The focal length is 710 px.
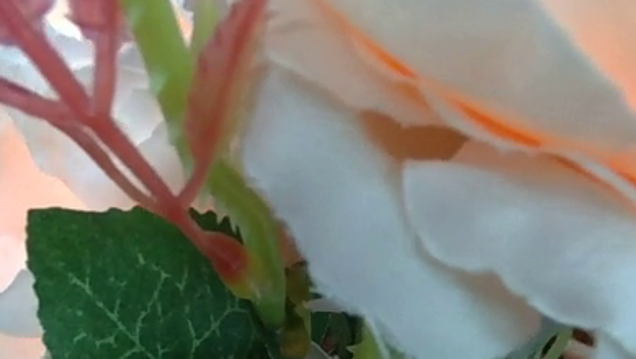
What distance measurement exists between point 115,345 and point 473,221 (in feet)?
0.11

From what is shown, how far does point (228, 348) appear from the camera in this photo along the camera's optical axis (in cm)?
6.7

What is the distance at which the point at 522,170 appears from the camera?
0.06m

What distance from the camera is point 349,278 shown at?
0.07m

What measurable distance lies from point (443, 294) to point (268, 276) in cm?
1.8

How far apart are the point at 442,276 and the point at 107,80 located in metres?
0.04

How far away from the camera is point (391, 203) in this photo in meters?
0.07

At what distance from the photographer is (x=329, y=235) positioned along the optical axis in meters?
0.07

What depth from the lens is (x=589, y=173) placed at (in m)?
0.06

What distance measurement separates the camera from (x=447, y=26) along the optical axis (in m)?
0.06

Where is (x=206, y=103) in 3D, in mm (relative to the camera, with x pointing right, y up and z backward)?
(-11, 7, -69)

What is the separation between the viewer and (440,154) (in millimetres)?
66

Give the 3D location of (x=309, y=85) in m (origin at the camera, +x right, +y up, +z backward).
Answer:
(-0.001, 0.009, -0.067)

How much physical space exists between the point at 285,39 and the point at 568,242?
3.1 centimetres

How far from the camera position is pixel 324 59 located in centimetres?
6.7

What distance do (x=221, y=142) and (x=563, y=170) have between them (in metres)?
0.03

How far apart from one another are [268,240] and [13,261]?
34 millimetres

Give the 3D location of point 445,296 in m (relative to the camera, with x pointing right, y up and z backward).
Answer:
(0.012, -0.011, -0.067)
